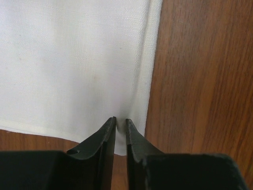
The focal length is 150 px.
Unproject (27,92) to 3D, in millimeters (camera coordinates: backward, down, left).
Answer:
(-162, -4, 108)

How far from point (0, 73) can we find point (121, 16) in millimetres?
137

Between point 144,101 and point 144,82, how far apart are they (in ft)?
0.066

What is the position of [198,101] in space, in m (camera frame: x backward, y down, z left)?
(-0.159, 0.006, -0.072)

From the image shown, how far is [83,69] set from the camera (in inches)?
5.91

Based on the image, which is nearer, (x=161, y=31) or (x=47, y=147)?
(x=161, y=31)

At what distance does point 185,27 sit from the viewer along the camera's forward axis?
14.1 cm

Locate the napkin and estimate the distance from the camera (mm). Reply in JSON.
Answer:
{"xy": [71, 59], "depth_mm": 148}

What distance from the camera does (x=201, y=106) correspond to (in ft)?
0.525

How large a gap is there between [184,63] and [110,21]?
0.080 metres

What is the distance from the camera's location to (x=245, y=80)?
151mm

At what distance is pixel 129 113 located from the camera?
6.33 inches

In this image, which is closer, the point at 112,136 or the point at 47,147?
the point at 112,136

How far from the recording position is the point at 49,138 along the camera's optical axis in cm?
17.6

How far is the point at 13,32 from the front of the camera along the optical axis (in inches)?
5.76

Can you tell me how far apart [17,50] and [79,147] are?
0.132m

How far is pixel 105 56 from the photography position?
0.477 feet
